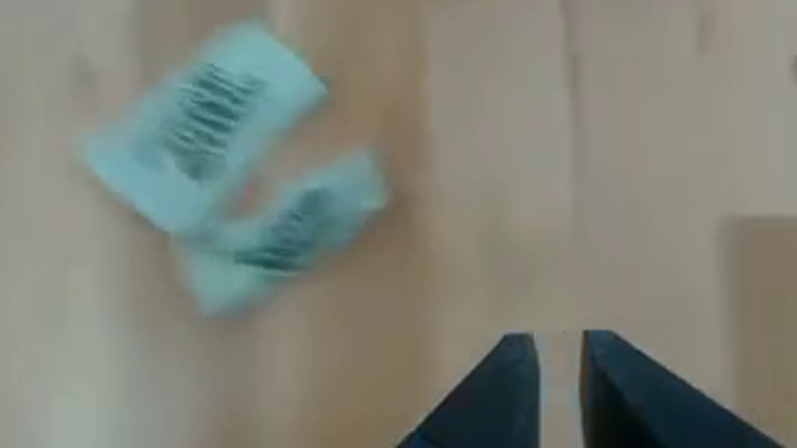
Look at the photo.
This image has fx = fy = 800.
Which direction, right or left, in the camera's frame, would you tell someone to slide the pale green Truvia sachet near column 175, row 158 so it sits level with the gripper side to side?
Right.
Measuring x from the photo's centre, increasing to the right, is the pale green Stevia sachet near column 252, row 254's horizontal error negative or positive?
Negative.
